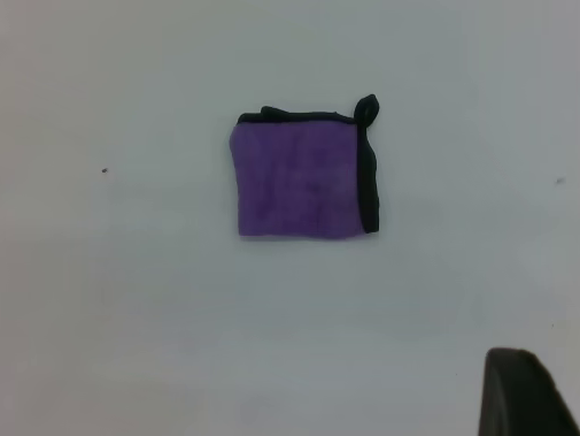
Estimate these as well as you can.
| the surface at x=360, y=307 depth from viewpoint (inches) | 20 |
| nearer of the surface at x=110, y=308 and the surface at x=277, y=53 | surface at x=110, y=308 |
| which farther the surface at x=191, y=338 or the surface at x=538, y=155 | surface at x=538, y=155 |
